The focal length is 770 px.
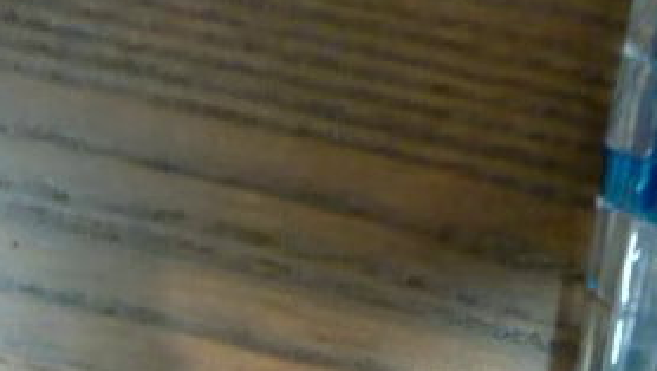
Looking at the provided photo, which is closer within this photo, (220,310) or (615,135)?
(615,135)

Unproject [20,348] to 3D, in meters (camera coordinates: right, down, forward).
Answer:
(-0.038, 0.021, 0.101)

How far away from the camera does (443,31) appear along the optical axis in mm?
76

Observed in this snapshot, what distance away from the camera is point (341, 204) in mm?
85

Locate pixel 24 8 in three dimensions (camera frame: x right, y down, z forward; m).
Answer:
(-0.031, -0.018, 0.085)

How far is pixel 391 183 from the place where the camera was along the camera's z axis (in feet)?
0.27

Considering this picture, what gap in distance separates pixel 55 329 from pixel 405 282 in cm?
4.4

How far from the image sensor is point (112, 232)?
3.63 inches

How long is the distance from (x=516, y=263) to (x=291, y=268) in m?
0.03

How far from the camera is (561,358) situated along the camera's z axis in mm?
86

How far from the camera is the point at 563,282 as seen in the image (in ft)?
0.27

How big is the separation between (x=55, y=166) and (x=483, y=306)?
0.167ft

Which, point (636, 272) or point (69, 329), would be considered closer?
point (636, 272)

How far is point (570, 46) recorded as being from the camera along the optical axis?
0.07 meters

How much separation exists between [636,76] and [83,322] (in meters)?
0.07

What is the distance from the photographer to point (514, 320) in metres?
0.09

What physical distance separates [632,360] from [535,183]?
0.85 inches

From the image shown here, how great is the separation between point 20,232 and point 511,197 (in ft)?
0.19

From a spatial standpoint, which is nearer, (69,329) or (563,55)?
(563,55)

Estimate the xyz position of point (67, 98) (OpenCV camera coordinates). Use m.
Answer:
(-0.028, -0.009, 0.087)

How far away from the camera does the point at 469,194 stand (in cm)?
8.1
